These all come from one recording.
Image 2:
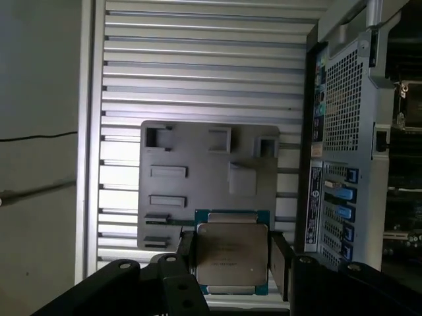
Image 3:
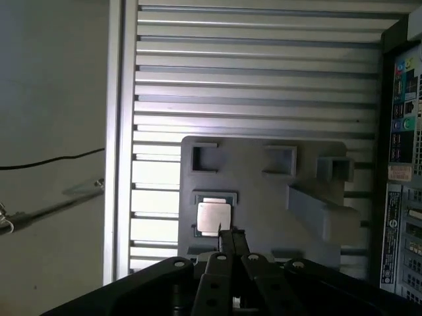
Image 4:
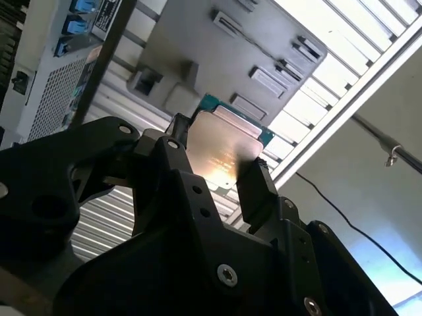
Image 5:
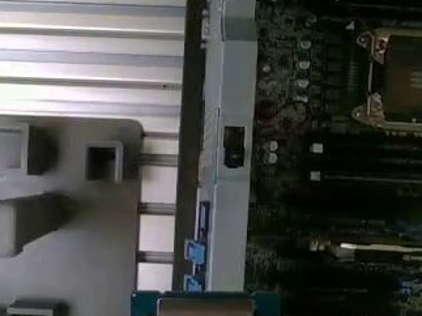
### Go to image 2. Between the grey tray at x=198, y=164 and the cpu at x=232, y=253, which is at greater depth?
grey tray

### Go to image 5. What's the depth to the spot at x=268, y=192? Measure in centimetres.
40.0

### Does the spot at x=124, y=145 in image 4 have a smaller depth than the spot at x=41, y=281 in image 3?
Yes.

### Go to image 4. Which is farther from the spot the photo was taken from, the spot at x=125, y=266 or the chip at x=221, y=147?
chip at x=221, y=147

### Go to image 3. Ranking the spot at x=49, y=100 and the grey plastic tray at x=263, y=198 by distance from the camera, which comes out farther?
spot at x=49, y=100

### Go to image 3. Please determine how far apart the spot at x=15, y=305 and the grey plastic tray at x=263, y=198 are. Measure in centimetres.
150.7

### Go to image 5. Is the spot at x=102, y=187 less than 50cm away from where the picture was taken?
Yes.

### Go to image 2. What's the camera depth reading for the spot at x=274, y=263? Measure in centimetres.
14.6

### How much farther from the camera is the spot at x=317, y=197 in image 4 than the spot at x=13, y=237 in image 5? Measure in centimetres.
134.6

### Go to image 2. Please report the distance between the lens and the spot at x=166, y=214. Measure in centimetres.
41.4

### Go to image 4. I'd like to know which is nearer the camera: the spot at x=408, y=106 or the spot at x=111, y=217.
spot at x=111, y=217

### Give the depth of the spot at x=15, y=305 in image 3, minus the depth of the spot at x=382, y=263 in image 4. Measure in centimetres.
-71.9

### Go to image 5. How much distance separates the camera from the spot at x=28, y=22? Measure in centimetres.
41.2

